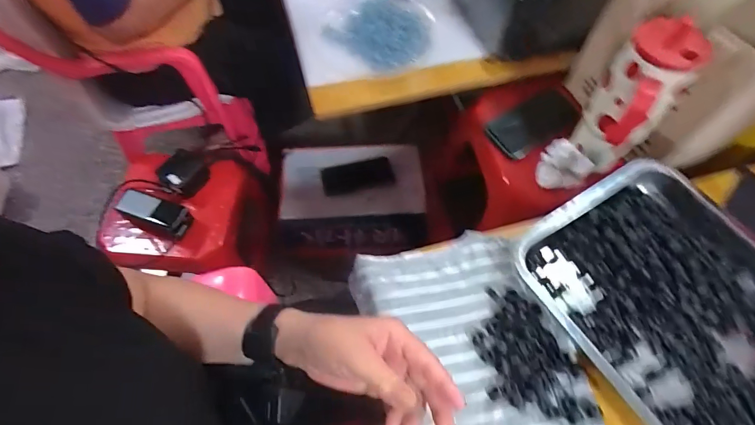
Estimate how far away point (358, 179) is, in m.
0.941
